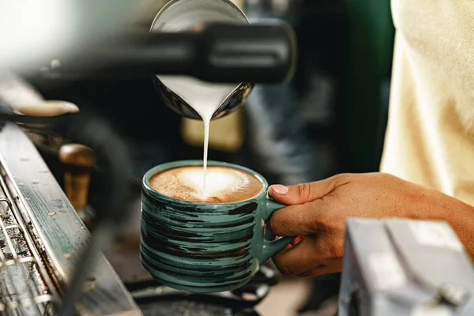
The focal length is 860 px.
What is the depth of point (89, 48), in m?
0.430
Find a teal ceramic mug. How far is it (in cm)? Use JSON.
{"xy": [205, 236], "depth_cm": 58.7}
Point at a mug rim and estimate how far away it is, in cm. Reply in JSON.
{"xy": [198, 163], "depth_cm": 67.8}
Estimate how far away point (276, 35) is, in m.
0.441
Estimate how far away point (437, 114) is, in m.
0.776
